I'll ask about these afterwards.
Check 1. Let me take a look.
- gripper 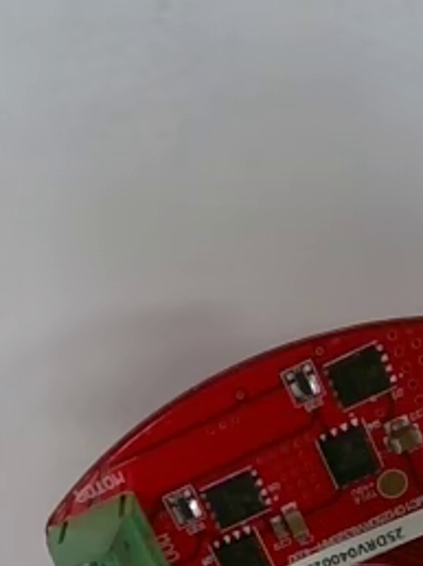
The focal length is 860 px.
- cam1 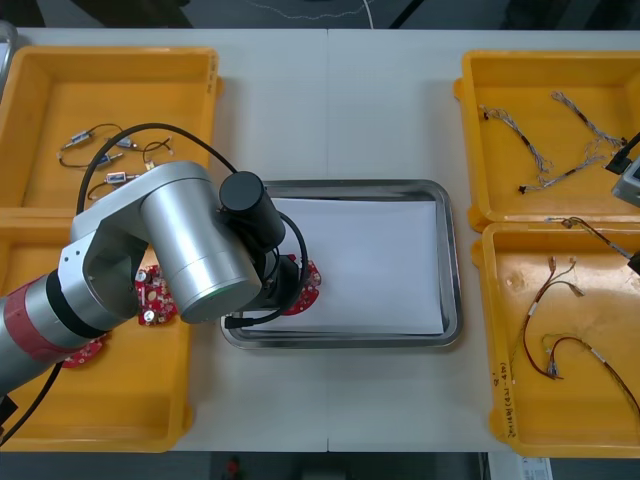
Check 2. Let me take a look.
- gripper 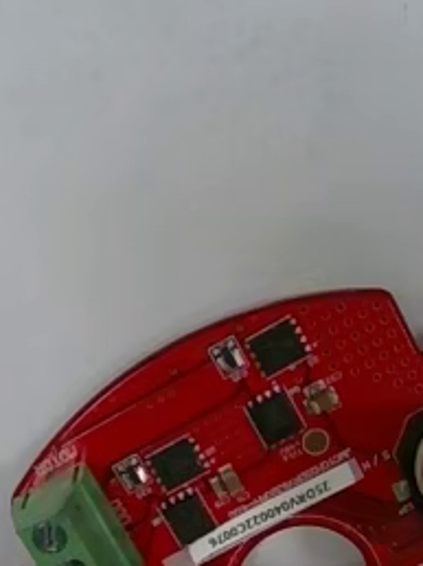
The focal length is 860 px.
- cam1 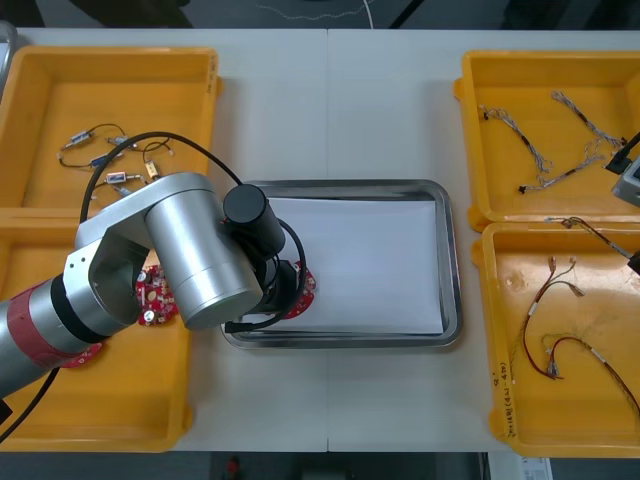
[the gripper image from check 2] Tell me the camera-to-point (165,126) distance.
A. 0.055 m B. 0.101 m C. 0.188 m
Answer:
B
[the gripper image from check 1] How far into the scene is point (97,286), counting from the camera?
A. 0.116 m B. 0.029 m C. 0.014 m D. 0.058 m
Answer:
A
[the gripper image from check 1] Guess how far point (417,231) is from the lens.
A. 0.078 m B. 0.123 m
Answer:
B
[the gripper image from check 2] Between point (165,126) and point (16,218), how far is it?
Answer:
0.020 m
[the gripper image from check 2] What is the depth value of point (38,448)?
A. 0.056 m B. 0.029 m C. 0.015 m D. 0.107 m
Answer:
D
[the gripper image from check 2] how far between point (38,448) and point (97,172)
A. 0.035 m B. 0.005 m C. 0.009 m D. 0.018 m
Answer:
A
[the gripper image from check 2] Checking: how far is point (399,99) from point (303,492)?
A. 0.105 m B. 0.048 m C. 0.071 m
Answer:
B
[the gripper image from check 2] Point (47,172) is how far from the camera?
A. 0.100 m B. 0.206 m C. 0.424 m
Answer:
A
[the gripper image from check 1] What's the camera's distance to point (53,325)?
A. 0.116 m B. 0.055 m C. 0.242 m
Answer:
A
